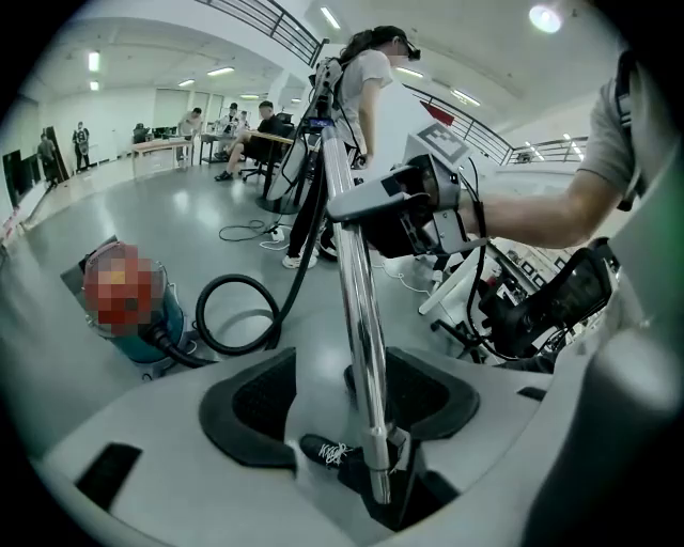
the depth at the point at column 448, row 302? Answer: From the lens, the point at column 448, row 302 is about 157.9 cm away.
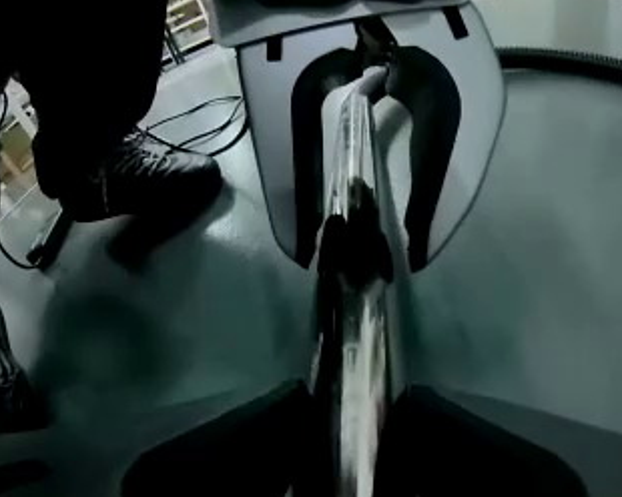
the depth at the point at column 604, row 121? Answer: From the lens, the point at column 604, row 121 is about 24.5 cm away.
